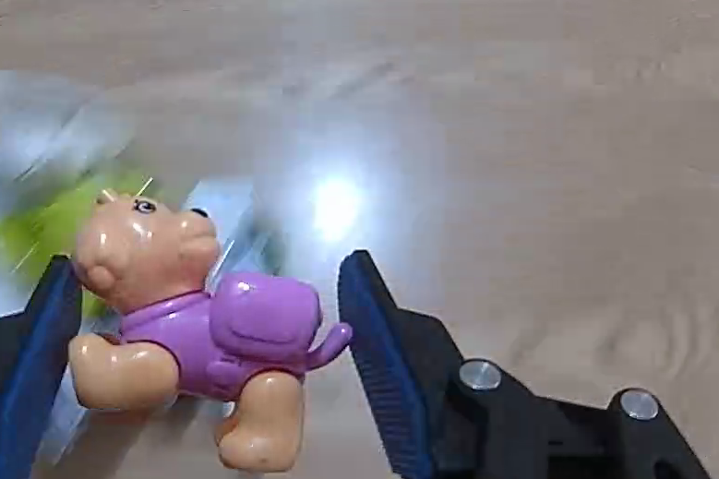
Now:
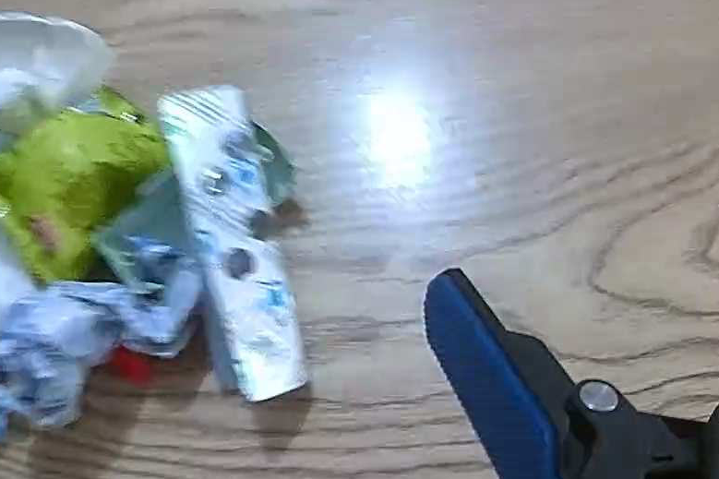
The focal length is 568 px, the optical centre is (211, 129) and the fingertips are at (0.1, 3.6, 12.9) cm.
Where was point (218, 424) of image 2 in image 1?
[194, 468]
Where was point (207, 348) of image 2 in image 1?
[192, 404]
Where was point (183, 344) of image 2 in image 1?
[175, 397]
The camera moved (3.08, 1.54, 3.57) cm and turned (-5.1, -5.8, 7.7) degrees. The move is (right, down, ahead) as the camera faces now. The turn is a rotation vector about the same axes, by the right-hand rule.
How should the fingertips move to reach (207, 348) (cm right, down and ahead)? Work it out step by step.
In image 1: (192, 404)
Lens distortion: large, but it mostly cancels out here
With the camera's turn undone = (192, 404) rotated by (5.1, 5.8, -7.7) degrees = (282, 342)
Shift in x = 282 - 207 = 75 px
Pixels from centre = 282 - 211 = 71 px
Depth = (focal length * move right - pixels from centre * move ahead) / shift = (568 * 3.08 - 71 * 3.57) / 75 = (1749.44 - 253.47) / 75 = 1495.97 / 75 = 19.9 cm
Right of the camera ~ -0.1 cm
Down from the camera ~ 8.2 cm
From the fingertips = (right, down, depth) - fingertips = (-0.1, 8.2, 19.9) - (0.1, 3.6, 12.9) = (-0.2, 4.6, 7.0) cm
If I closed now, would that point be between the fingertips? no
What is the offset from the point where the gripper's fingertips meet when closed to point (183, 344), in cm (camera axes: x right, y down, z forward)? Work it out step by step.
In image 1: (175, 397)
Lens distortion: large, but it mostly cancels out here
With the camera's turn undone = (175, 397) rotated by (5.1, 5.8, -7.7) degrees = (264, 337)
Shift in x = 264 - 183 = 81 px
Pixels from centre = 264 - 211 = 53 px
Depth = (focal length * move right - pixels from centre * move ahead) / shift = (568 * 3.08 - 53 * 3.57) / 81 = (1749.44 - 189.21) / 81 = 1560.23 / 81 = 19.3 cm
Right of the camera ~ -1.0 cm
Down from the camera ~ 7.7 cm
From the fingertips = (right, down, depth) - fingertips = (-1.0, 7.7, 19.3) - (0.1, 3.6, 12.9) = (-1.1, 4.1, 6.4) cm
If I closed now, would that point be between the fingertips? no
